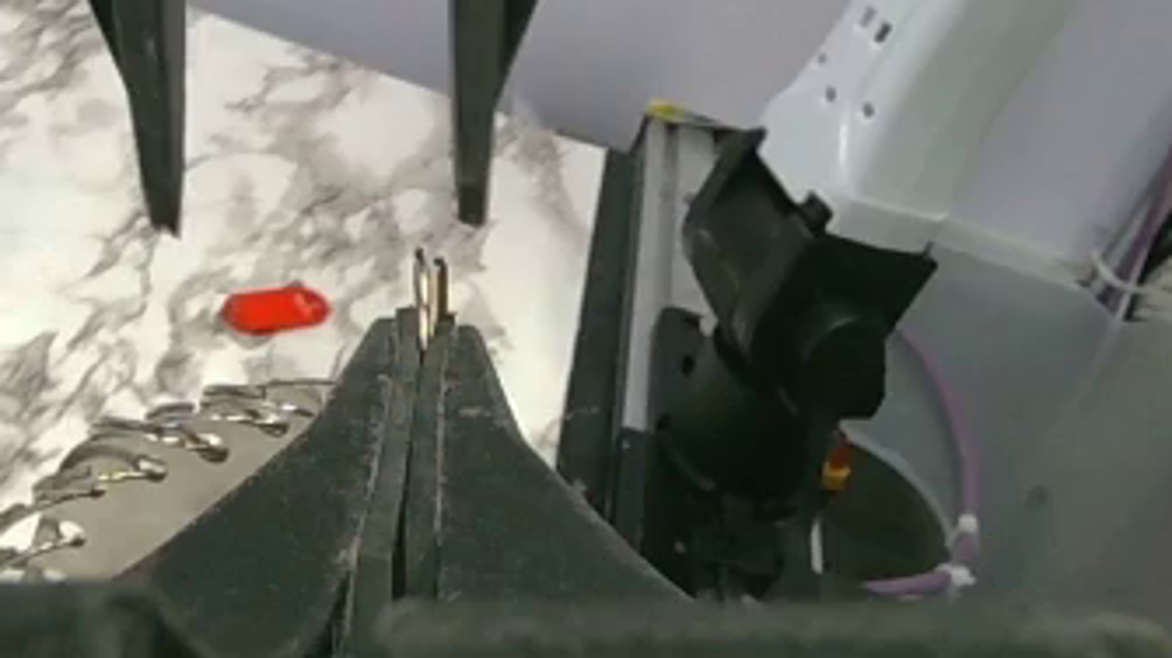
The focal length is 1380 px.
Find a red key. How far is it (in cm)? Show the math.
Position in the image: (253, 309)
Opposite edges: (225, 318), (325, 303)
Span in the image = √((325 - 225)² + (318 - 303)²) = 101 px
True span ≈ 4.5 cm
Depth = focal length · true span / span in the image = 1380 · 4.5 / 101 = 61.5 cm
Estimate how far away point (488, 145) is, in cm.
24.1
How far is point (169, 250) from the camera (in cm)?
60.2
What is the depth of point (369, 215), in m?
0.671
